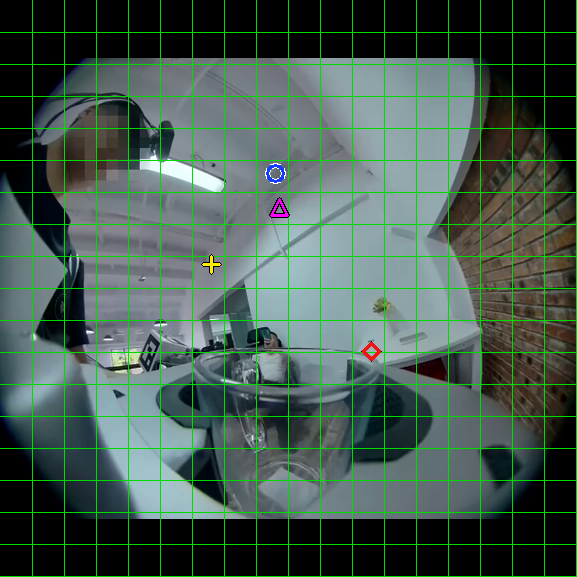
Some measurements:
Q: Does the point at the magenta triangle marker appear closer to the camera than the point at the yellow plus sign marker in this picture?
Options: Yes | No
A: Yes
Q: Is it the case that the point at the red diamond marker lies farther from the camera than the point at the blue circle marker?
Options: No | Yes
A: No
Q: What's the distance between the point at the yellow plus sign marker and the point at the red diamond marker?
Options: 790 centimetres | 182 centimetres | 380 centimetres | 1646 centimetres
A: 380 centimetres
